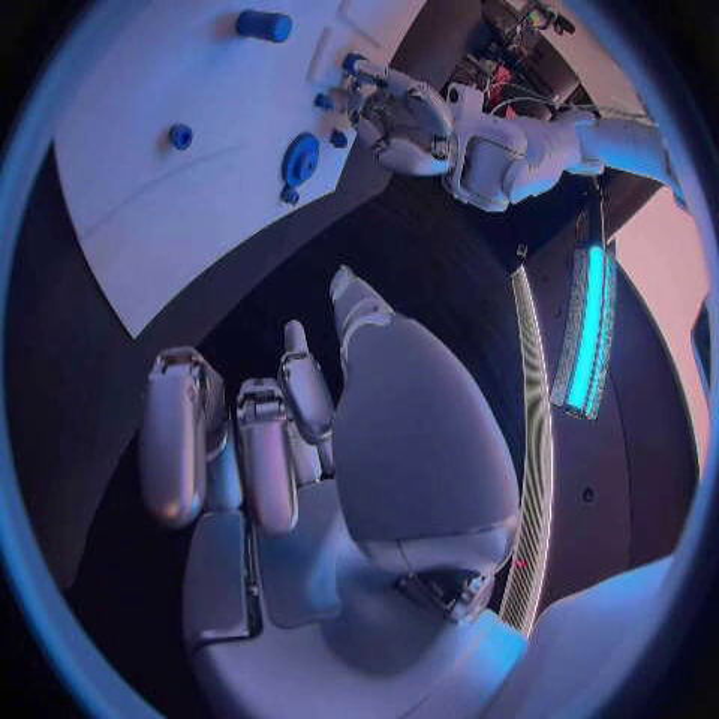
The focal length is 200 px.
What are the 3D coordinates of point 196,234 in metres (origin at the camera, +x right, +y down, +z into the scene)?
(-0.158, -0.101, 0.151)

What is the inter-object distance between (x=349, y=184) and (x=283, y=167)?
276 millimetres

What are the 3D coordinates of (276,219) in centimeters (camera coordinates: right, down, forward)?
(-12.0, -17.1, 26.6)

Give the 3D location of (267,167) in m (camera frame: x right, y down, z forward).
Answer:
(-0.100, -0.176, 0.177)

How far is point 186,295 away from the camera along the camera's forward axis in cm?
18.9

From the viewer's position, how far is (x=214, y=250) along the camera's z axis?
19.1cm

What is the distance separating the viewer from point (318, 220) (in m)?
0.413

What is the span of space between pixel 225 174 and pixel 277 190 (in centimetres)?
10.0

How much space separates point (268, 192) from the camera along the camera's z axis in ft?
0.695

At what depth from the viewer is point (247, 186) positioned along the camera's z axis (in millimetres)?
173

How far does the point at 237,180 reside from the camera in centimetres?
15.5

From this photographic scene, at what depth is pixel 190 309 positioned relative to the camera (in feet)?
0.687

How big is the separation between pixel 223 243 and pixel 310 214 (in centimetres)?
21.9

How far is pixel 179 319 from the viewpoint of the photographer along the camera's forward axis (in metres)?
0.195

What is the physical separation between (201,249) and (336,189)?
1.037 feet

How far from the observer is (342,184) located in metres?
0.388

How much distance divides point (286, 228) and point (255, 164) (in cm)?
16.4
